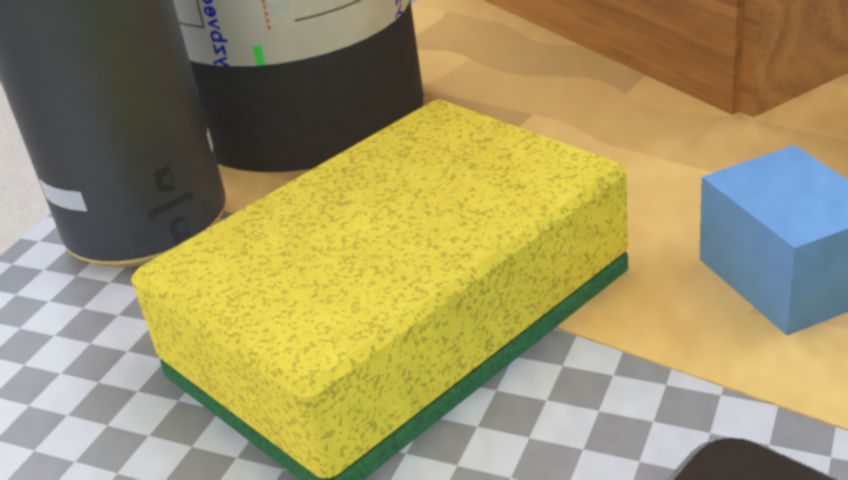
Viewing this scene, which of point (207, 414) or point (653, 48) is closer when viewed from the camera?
point (207, 414)

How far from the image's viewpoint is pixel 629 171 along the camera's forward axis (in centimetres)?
33.6

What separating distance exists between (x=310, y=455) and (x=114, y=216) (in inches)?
4.61

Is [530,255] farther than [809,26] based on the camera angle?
No

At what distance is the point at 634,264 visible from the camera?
297mm

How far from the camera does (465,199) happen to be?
27.1 cm

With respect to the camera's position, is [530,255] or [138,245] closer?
[530,255]

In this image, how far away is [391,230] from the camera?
26.4cm

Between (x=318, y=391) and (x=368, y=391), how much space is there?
0.049ft

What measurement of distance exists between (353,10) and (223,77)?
1.88 inches

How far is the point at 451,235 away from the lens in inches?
10.18

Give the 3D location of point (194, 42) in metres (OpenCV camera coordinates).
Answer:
(-0.074, -0.064, 0.344)

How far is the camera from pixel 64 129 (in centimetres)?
29.6

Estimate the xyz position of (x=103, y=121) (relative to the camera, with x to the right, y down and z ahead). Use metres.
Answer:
(-0.089, -0.033, 0.295)

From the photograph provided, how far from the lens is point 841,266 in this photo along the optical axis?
0.259 meters

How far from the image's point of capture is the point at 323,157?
1.185 feet

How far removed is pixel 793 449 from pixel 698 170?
11.8cm
